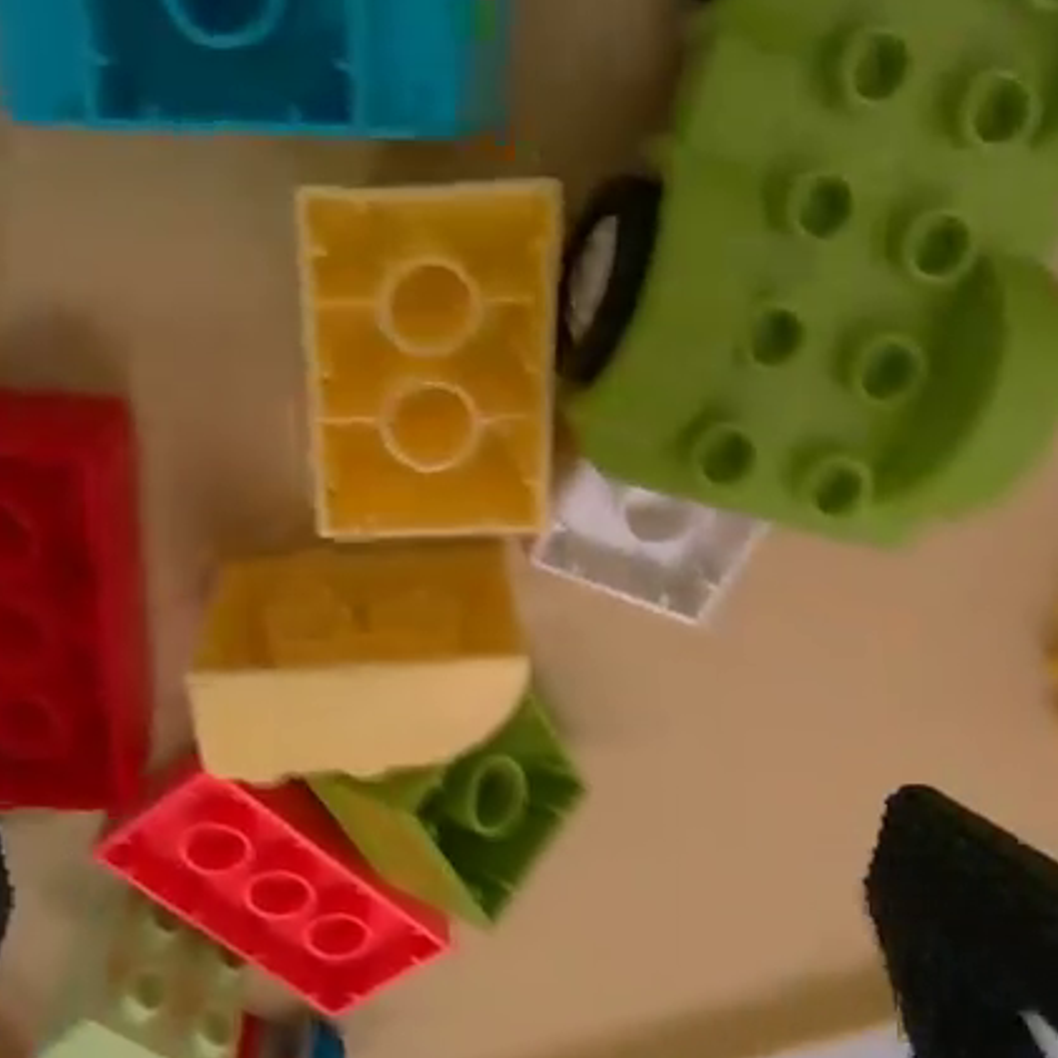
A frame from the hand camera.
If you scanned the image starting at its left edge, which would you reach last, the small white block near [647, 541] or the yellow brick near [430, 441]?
The small white block.
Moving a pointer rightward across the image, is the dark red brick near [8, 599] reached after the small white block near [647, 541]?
No.
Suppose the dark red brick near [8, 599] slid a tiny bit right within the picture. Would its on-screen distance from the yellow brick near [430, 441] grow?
No.
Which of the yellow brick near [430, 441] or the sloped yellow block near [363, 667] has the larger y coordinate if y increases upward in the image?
The yellow brick.
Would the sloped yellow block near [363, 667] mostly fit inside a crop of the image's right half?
No.
